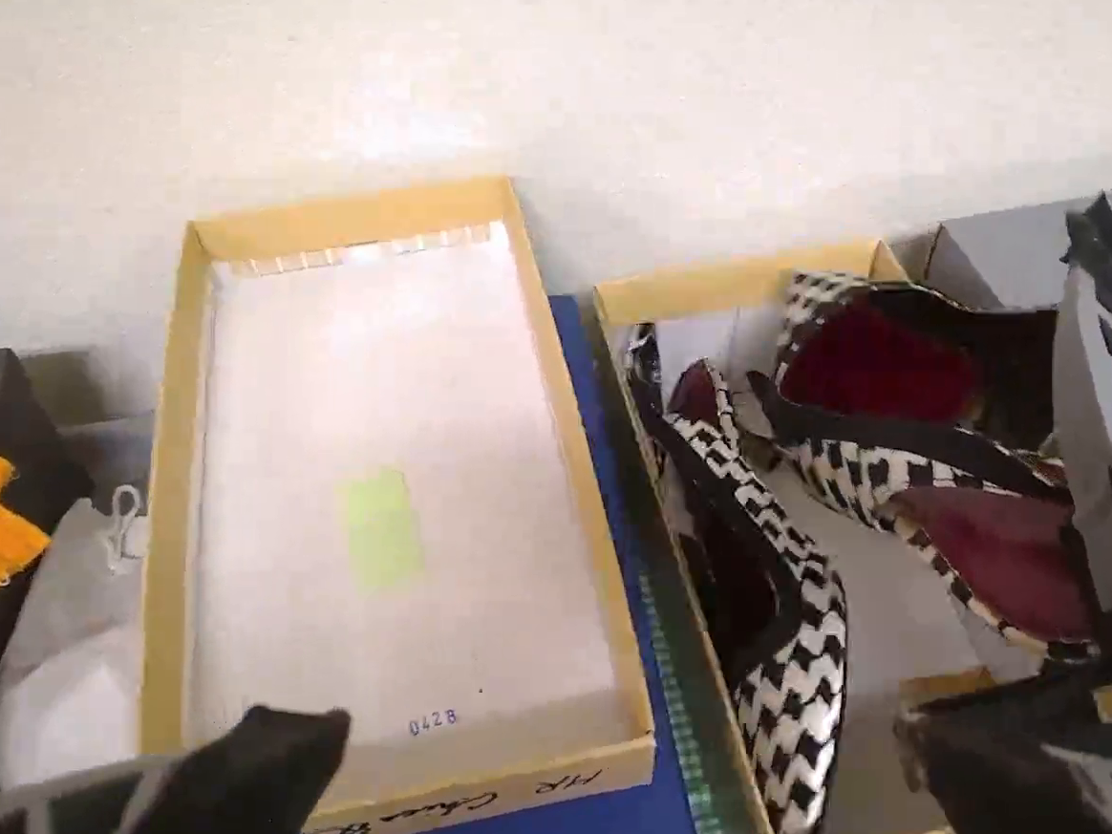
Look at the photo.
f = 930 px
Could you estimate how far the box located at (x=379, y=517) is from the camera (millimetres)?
349 millimetres
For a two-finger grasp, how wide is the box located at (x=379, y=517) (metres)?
0.160 metres
